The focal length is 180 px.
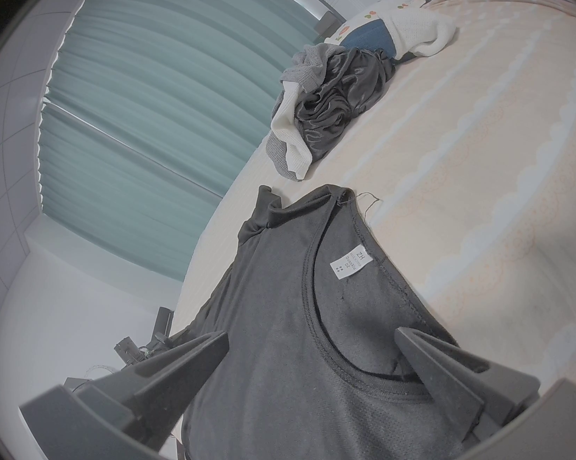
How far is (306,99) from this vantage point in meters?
0.240

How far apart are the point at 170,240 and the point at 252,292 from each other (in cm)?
211.9

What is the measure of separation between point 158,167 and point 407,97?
1.782m

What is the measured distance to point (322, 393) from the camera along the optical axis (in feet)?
0.336

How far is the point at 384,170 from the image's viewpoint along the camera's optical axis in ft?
0.536

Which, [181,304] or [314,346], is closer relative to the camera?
[314,346]

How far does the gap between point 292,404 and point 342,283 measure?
0.118 m

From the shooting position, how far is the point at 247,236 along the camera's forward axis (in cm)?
34.5

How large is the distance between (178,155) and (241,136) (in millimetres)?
556

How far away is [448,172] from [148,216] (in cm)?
222.1

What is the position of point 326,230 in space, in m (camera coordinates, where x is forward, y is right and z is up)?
(0.190, 0.041, 0.000)

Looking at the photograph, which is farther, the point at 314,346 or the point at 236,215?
the point at 236,215

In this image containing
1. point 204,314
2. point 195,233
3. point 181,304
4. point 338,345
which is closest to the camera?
point 338,345

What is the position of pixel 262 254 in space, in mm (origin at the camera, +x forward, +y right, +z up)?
(279, -39, -38)

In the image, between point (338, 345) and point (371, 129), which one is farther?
point (371, 129)

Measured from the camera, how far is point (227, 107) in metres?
1.191

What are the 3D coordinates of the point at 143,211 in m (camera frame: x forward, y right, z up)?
(1.616, -1.489, 0.206)

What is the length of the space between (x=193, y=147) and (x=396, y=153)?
1590 mm

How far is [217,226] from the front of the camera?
898 mm

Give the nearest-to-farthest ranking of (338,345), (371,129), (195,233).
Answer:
(338,345)
(371,129)
(195,233)

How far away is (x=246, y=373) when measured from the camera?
0.187 meters

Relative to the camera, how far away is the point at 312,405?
0.336 ft

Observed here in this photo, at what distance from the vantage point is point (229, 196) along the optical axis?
1.041 m
